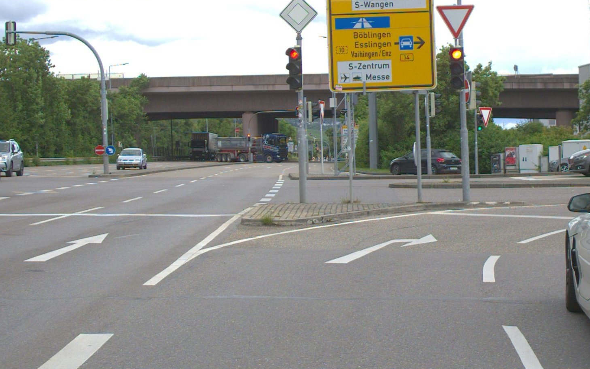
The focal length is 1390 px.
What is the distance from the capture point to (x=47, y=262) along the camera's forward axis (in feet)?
52.5

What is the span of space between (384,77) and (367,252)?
474 inches

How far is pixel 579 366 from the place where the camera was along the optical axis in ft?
29.8

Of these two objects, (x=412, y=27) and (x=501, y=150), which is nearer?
(x=412, y=27)

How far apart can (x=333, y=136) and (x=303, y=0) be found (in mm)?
32826

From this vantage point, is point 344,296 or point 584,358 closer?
point 584,358

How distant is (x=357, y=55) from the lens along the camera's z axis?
2922 cm

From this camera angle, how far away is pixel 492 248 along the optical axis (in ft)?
60.2

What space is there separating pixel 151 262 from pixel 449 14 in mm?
15077

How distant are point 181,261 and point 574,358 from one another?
7396mm

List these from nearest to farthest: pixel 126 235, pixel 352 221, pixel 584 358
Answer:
1. pixel 584 358
2. pixel 126 235
3. pixel 352 221

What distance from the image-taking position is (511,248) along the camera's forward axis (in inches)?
720

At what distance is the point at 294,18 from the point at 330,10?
807 mm

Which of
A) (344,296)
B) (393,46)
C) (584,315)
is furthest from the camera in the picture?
(393,46)

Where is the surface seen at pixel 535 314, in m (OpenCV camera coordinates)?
(2.00, 1.07, 11.55)

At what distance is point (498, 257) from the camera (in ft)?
55.4

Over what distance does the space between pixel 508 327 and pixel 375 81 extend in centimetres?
1874

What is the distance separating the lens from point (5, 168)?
51.5 meters

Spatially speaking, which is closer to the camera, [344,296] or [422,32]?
[344,296]

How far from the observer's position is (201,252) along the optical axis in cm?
1735

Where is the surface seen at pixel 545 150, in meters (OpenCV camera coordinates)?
(12.62, -1.68, 69.82)

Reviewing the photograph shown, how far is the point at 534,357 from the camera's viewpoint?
370 inches

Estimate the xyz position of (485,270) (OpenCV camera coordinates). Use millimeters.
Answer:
(2097, 939, 15278)
